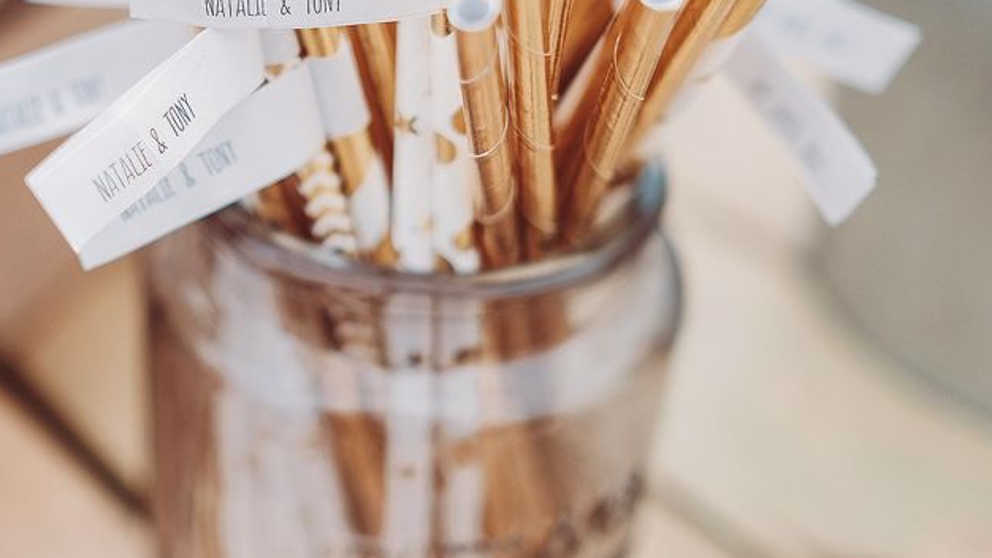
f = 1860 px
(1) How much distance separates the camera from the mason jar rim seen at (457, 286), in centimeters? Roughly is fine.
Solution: 27 centimeters.
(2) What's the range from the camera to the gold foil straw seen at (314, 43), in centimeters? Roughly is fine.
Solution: 25 centimeters.
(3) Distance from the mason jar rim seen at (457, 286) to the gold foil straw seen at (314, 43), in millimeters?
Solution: 41 millimeters.
